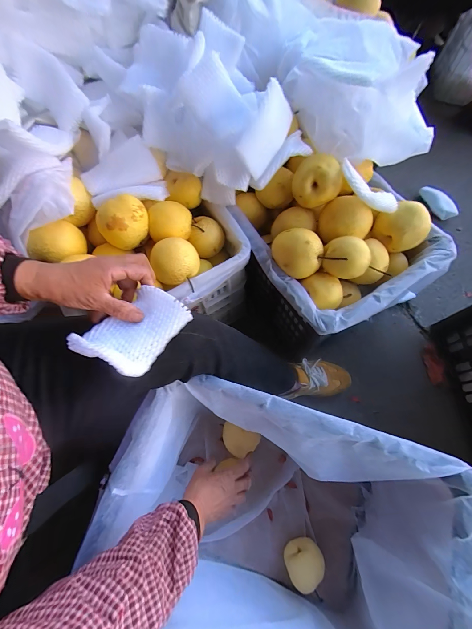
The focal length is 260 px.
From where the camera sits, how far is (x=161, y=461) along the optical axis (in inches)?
17.92

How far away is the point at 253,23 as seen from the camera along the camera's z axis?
0.510m

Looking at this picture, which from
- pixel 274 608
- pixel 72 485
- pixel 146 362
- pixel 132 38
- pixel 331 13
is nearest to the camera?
pixel 146 362

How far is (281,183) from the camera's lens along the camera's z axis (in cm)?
53.7

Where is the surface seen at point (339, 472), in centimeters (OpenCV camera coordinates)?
(16.8, 25.6, 42.7)

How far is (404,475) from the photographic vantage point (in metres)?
0.391

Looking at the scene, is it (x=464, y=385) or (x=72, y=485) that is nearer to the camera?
(x=72, y=485)

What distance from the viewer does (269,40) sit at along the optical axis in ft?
1.788

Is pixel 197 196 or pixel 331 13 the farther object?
pixel 331 13

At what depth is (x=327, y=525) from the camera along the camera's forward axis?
56.5cm

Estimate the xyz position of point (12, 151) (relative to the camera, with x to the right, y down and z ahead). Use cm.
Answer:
(-34.2, -25.0, 40.5)

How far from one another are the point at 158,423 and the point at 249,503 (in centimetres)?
32.3

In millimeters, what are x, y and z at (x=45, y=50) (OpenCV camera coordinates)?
(-292, -403, 405)

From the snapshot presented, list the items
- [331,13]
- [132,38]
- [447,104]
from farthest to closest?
[447,104] > [331,13] > [132,38]

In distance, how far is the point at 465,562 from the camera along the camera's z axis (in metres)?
0.332

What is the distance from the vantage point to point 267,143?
451 mm

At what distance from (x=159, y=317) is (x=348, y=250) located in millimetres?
340

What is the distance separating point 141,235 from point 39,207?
157mm

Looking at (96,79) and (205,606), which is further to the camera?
(96,79)

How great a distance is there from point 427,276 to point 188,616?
2.191 feet

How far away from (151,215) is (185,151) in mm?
142

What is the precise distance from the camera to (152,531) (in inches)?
13.35

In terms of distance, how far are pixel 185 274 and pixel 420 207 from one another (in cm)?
44.9
